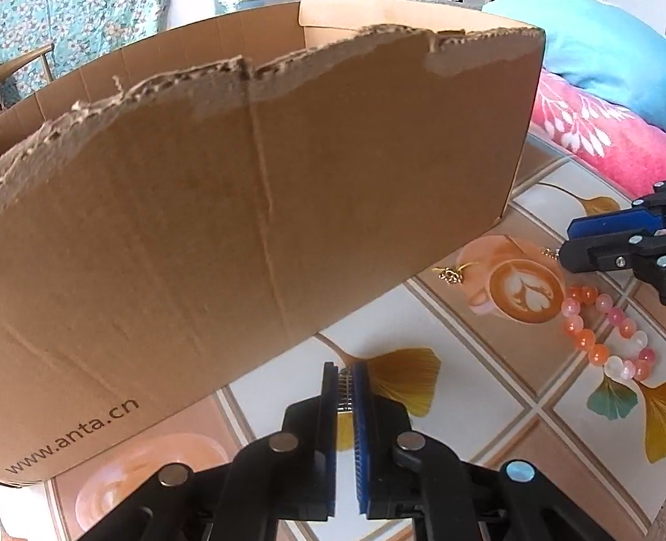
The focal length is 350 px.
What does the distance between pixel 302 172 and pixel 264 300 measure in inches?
1.73

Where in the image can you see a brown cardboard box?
(224, 204)

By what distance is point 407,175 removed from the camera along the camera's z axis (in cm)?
11.3

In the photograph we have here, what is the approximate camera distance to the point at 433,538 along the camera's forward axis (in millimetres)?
45

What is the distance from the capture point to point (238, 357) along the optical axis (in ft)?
0.396

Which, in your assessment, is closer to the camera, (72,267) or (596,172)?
(72,267)

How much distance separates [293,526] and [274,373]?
0.059 m

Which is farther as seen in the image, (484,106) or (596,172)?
(596,172)

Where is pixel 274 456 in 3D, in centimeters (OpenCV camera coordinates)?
(-1.3, 4.1, 6.9)

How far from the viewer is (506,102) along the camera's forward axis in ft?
0.388

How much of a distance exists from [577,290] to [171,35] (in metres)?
0.308

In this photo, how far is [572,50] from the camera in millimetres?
295

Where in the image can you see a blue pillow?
[617, 56]

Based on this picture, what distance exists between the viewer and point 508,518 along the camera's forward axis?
0.160ft

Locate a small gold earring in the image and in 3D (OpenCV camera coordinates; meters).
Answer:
(452, 274), at (0.057, 0.002, 0.160)

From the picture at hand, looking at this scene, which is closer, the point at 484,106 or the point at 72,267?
the point at 72,267

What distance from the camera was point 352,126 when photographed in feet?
0.284

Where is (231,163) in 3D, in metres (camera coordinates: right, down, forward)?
(-0.023, -0.024, 0.074)

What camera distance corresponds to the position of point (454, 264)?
0.542ft
